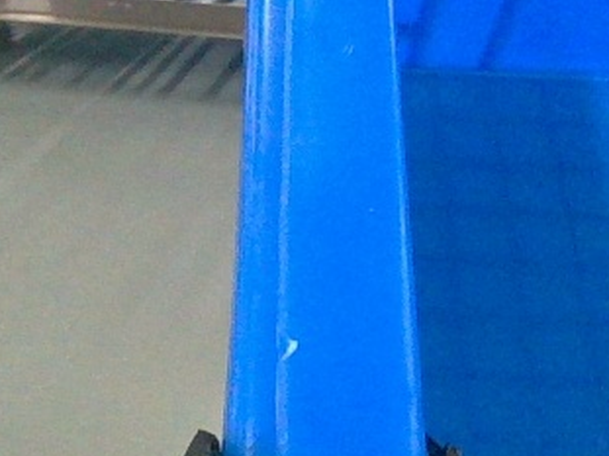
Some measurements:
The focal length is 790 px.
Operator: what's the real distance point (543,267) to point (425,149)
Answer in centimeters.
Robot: Somewhere around 6 cm.
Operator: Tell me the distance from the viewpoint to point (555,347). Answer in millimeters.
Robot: That's 260 mm.
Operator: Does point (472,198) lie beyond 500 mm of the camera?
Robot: No
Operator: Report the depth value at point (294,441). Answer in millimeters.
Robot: Around 79 mm.
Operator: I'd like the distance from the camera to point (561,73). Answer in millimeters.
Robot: Roughly 307 mm from the viewpoint.
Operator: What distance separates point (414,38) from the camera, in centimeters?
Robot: I'd estimate 29 cm.
